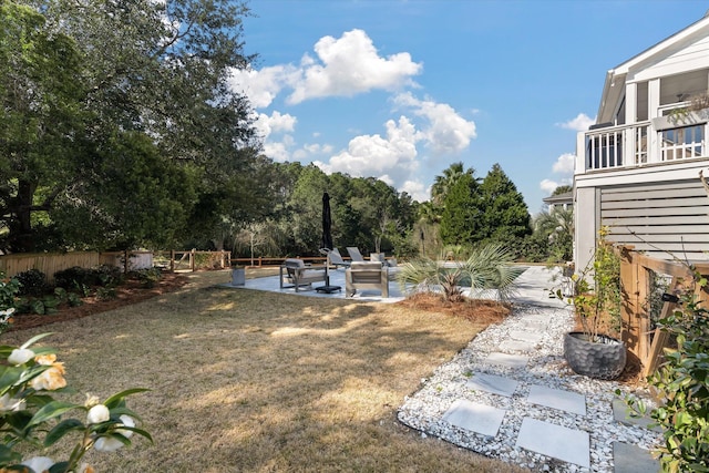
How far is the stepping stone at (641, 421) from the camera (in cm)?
277.4
